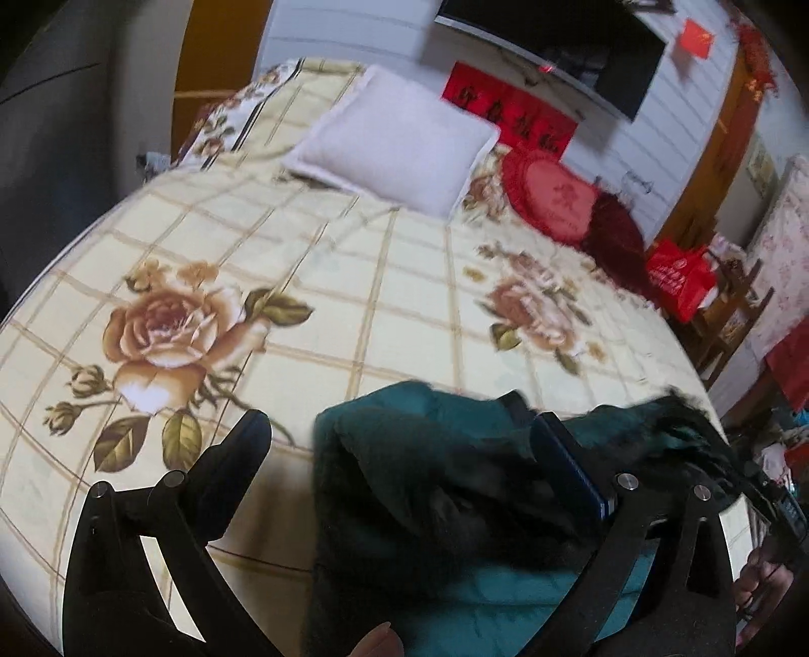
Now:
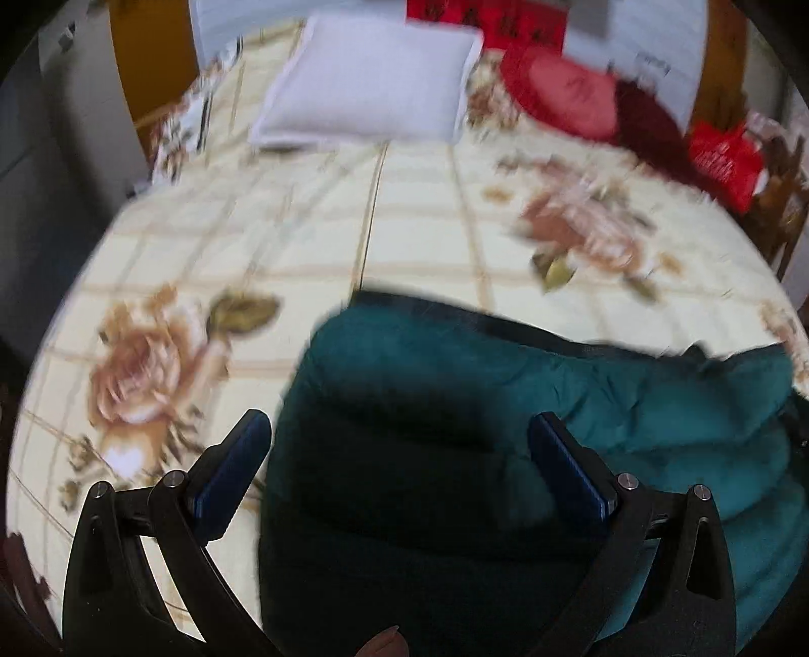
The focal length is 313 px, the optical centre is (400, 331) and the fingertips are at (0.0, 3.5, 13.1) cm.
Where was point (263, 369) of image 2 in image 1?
[295, 353]
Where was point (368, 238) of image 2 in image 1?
[380, 282]
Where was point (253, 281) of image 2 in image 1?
[289, 287]
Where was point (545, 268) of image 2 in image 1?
[499, 335]
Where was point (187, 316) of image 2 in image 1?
[226, 295]
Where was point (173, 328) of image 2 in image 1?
[210, 300]
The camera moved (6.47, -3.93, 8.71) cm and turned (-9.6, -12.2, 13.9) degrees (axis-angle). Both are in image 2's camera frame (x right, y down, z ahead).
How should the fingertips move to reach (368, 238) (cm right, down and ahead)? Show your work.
Match in image 1: (380, 282)
Lens distortion: small
Corrected for the turn = (380, 282) rotated by (9.6, 12.2, -13.9) degrees = (429, 225)
Parallax in x = 429 − 368 = 61 px
Pixels from centre = 429 − 400 = 29 px
Depth = (focal length × move right − pixels from centre × move ahead) / parallax = (313 × 6.47 − 29 × 8.71) / 61 = (2025.11 − 252.59) / 61 = 1772.52 / 61 = 29.1 cm
Right of the camera ≈ -3.1 cm
Down from the camera ≈ -9.0 cm
Offset = (right, down, depth) − fingertips = (-3.1, -9.0, 29.1) − (0.0, 3.5, 13.1) = (-3.1, -12.5, 16.0) cm
Would the fingertips close on that exact spot? no
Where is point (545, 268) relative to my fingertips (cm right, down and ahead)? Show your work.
Match in image 1: (499, 335)
Lens distortion: too large to triangulate
Estimated depth ≈ 26.9 cm
Right of the camera ≈ 13.7 cm
Down from the camera ≈ -5.9 cm
Offset = (right, down, depth) − fingertips = (13.7, -5.9, 26.9) − (0.0, 3.5, 13.1) = (13.7, -9.4, 13.8) cm
Would the fingertips close on that exact spot? no
